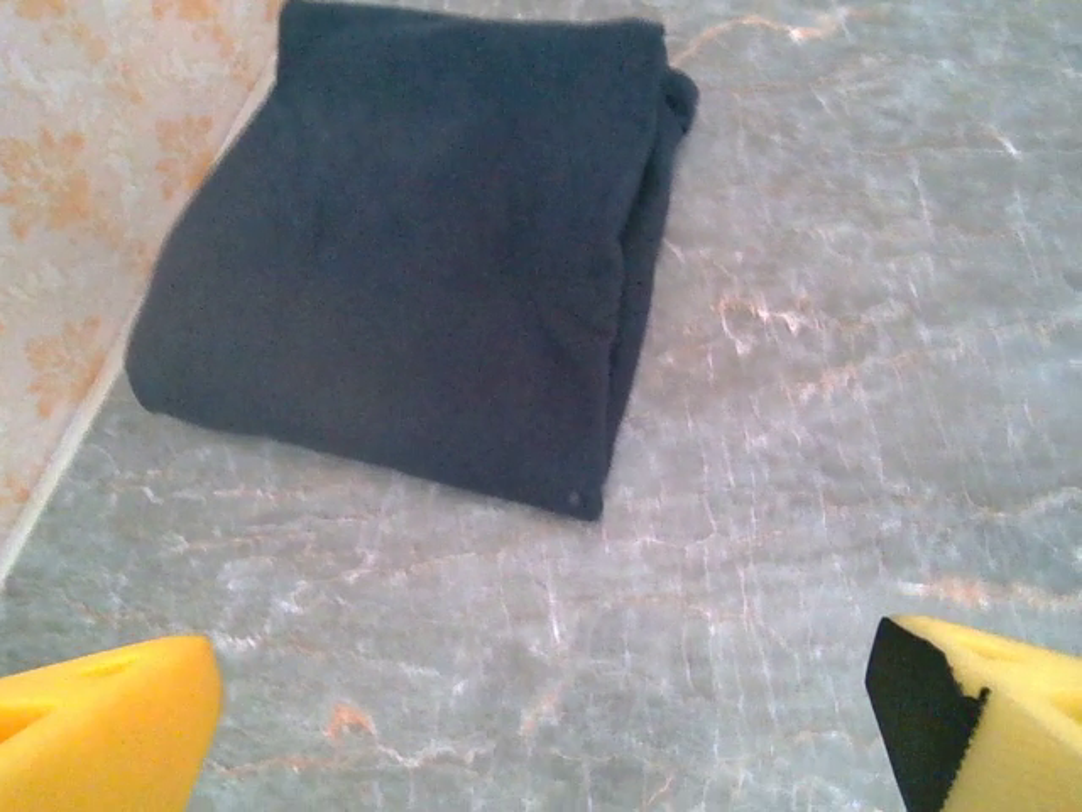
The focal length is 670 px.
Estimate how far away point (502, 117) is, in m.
0.311
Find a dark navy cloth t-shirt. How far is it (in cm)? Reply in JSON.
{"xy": [406, 254], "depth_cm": 30.0}
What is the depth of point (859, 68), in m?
0.330
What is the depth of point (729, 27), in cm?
34.7
